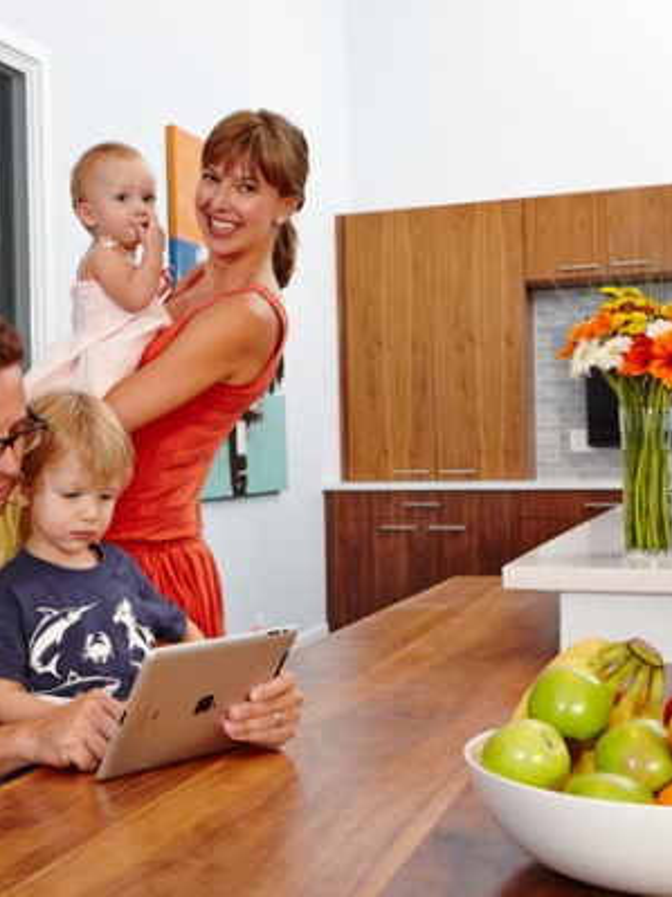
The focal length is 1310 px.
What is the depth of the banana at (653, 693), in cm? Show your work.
Edge pixels: (655, 666), (650, 718)
Physical size ≈ 4.5 cm
Apparent size = √((655 - 650)² + (718 - 666)²) = 52 px
Distance from the camera = focal length · physical size / apparent size = 1310 · 4.5 / 52 = 113.4 cm
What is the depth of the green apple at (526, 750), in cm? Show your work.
Edge pixels: (480, 759), (571, 759)
Physical size ≈ 7.0 cm
Apparent size = 571 - 480 = 91 px
Distance from the camera = focal length · physical size / apparent size = 1310 · 7.0 / 91 = 100.8 cm
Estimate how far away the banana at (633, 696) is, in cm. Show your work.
Edge pixels: (641, 665), (620, 724)
Physical size ≈ 5.4 cm
Apparent size = √((641 - 620)² + (724 - 665)²) = 63 px
Distance from the camera = focal length · physical size / apparent size = 1310 · 5.4 / 63 = 112.3 cm
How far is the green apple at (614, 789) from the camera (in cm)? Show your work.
Edge pixels: (566, 782), (653, 794)
Physical size ≈ 6.3 cm
Apparent size = √((653 - 566)² + (794 - 782)²) = 88 px
Distance from the camera = focal length · physical size / apparent size = 1310 · 6.3 / 88 = 93.8 cm
